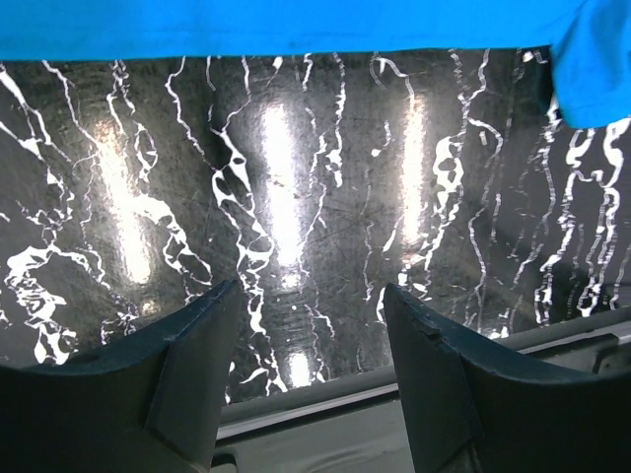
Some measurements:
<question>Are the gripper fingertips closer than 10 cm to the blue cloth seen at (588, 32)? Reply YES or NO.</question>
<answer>NO</answer>
